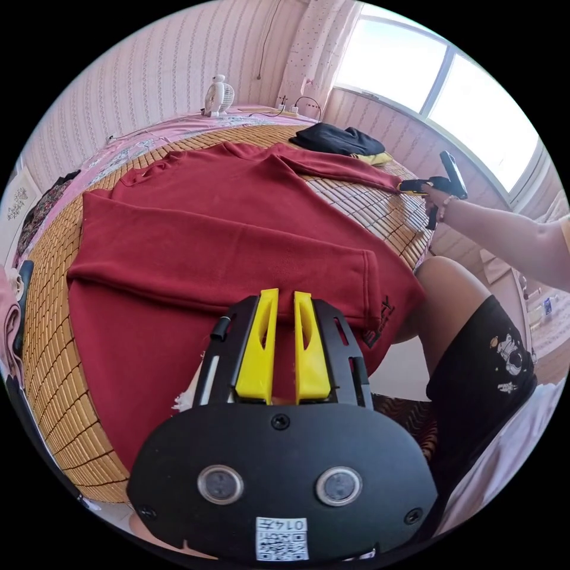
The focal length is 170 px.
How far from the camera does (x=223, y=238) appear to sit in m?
0.204

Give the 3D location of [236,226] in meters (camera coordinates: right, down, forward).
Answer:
(-0.069, -0.086, 0.210)

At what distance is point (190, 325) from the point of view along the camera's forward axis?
0.162 metres

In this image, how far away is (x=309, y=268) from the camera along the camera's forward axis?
0.669 ft

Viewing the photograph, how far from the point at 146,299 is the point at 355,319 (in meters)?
0.254

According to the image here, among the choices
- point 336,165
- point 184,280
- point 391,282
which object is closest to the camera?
point 184,280

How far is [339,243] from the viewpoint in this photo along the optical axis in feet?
0.809

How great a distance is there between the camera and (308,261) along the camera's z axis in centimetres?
20.8

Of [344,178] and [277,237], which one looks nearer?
[277,237]

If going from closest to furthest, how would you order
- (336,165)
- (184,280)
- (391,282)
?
1. (184,280)
2. (391,282)
3. (336,165)

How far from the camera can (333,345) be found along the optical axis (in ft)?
0.264

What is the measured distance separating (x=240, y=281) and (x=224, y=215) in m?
0.127

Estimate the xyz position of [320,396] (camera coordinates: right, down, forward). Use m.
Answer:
(0.014, 0.044, 0.060)

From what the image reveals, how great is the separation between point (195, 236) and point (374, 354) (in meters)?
0.290

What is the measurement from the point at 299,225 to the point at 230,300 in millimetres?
156

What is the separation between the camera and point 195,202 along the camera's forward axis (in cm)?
24.5

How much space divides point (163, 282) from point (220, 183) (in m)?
0.233

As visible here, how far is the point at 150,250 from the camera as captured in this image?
18.2 cm

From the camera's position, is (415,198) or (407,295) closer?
(407,295)

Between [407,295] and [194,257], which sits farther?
[407,295]

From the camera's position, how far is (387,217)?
0.346 meters

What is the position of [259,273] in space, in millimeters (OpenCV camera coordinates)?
(-34, -20, 195)

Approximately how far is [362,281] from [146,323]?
0.268 metres
